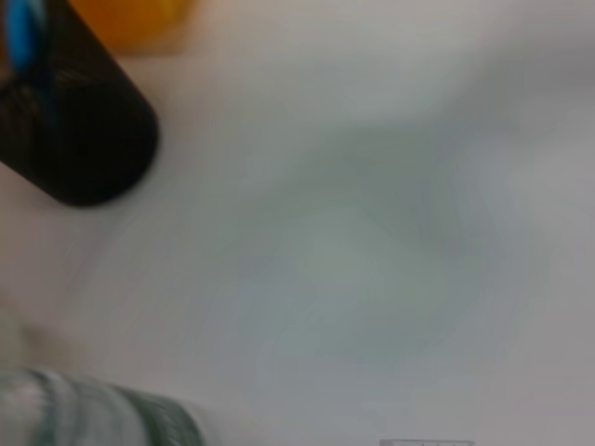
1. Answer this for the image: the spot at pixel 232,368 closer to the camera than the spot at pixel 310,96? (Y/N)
Y.
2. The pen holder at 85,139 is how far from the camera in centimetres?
That's 27.1 cm.
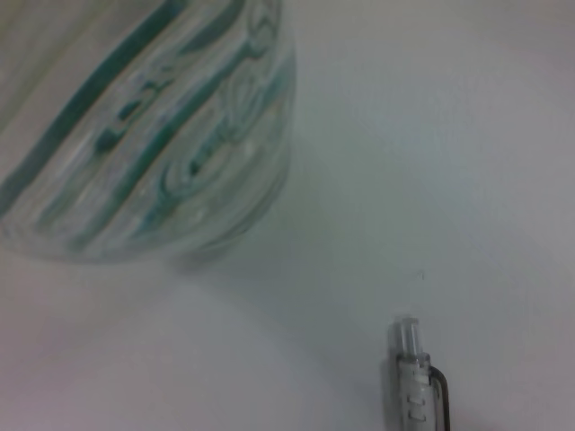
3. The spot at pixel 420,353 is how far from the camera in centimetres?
That's 18.3 cm.
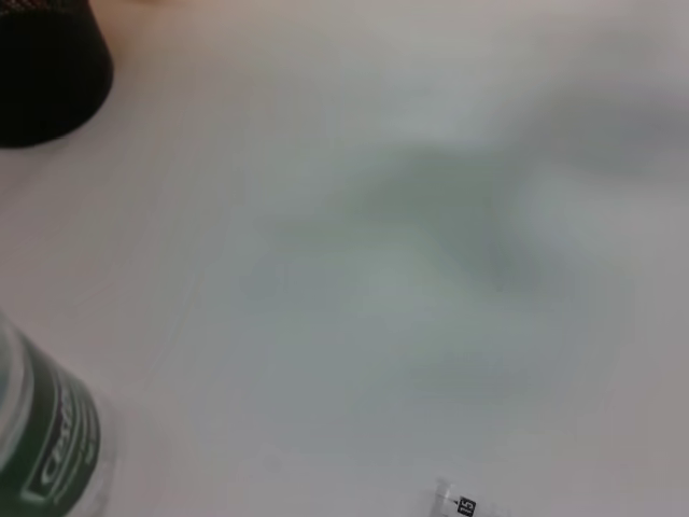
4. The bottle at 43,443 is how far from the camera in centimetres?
That's 17.9 cm.
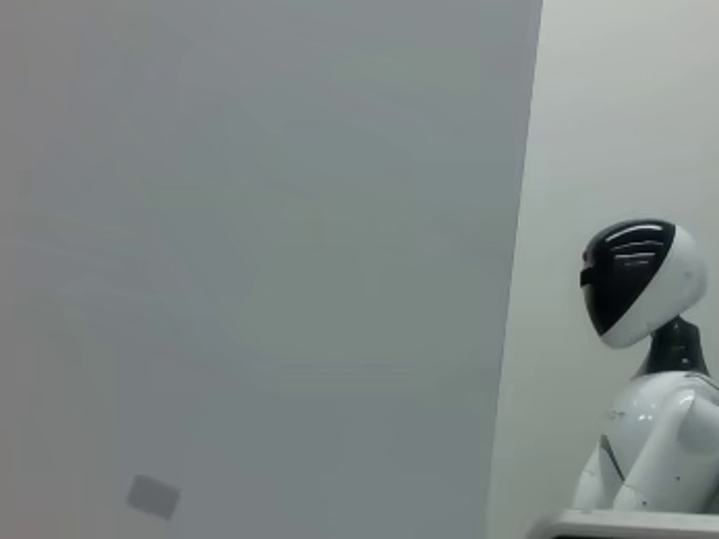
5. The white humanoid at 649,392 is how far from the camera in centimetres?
That's 199.3 cm.
